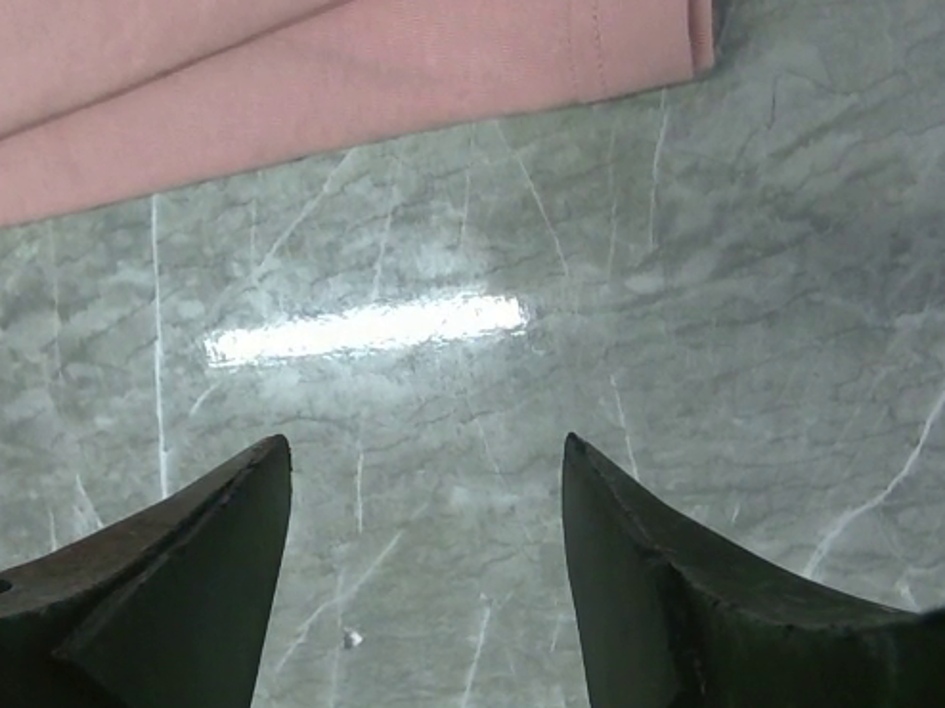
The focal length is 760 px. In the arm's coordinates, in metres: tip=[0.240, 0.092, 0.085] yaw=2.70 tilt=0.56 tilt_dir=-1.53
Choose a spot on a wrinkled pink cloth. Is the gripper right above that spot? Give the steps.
Wrinkled pink cloth: at (41, 62)
Where the gripper would land: (508, 331)
Gap right in the image ≈ -0.140 m
Gap up in the image ≈ 0.073 m
Image right, in the arm's axes = (cos(yaw), sin(yaw)) = (cos(2.70), sin(2.70)) = (-0.904, 0.427)
Image up, in the arm's axes = (-sin(yaw), cos(yaw)) = (-0.427, -0.904)
Move = gap right × image right + gap up × image up = -0.140 × (-0.904, 0.427) + 0.073 × (-0.427, -0.904) = (0.095, -0.126) m
Target = tip + move = (0.240, 0.092) + (0.095, -0.126) = (0.335, -0.034) m
Distance to move = √(0.095² + (-0.126)²) = 0.158 m
Lined up (within 0.02 m)? 0.158 ≥ 0.02, so no
